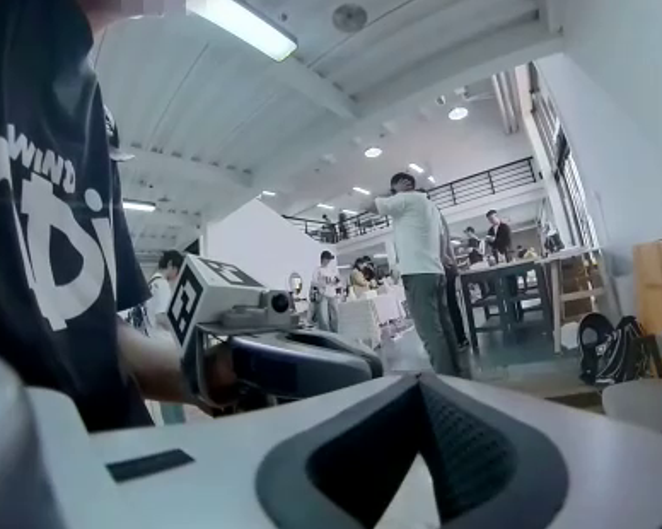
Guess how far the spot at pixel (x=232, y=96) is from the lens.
2156 mm
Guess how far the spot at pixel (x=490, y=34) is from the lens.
1370 mm
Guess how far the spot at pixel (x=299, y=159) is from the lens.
2920 mm
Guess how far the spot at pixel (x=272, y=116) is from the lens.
2524 mm
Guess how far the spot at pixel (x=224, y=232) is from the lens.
4762 mm
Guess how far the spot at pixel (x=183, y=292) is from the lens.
216 mm
